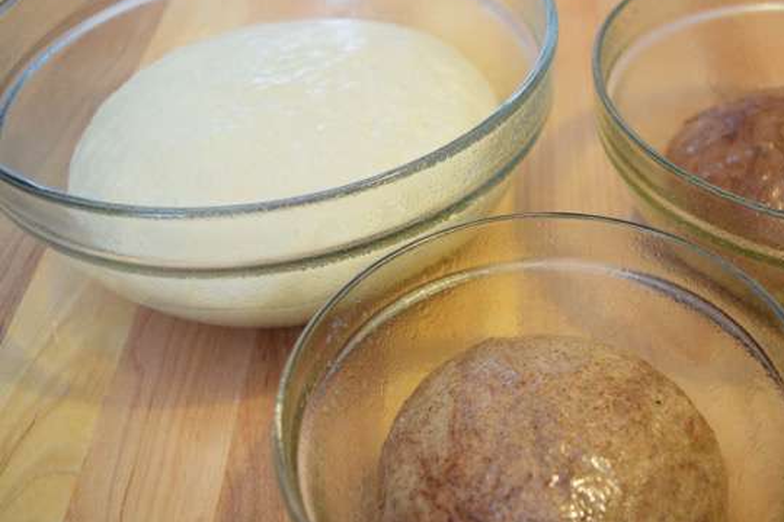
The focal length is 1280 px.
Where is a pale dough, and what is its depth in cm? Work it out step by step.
Pixel: (275, 153)
Opposite edges: (83, 229), (488, 83)
Apparent size = √((488 - 83)² + (229 - 83)²) = 431 px
Physical size ≈ 18.5 cm
Depth = focal length × physical size / apparent size = 1280 × 18.5 / 431 = 54.9 cm
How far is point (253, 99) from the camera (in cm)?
57.2
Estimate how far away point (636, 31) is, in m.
0.637
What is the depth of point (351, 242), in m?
0.510
